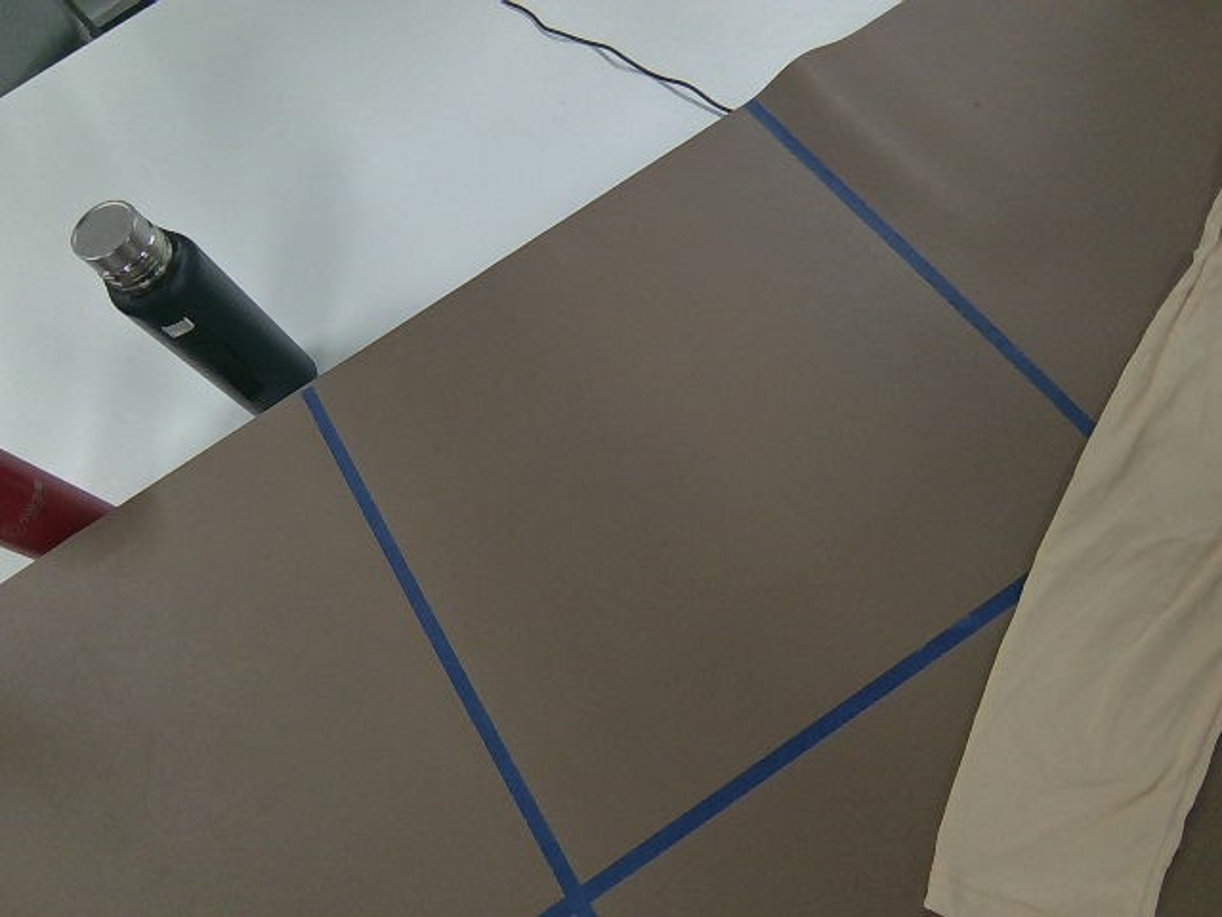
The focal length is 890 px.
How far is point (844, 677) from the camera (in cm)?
50.7
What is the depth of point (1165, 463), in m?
0.52
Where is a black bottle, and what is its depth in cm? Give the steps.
Position in the image: (163, 281)
Edges: (158, 338), (222, 273)
Size in pixels = sqrt((222 - 158)**2 + (338 - 273)**2) = 91 px
Real size ~ 6.7 cm
Distance = focal length * real size / size in pixels = 890 * 6.7 / 91 = 65.5 cm
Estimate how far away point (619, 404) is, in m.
0.60
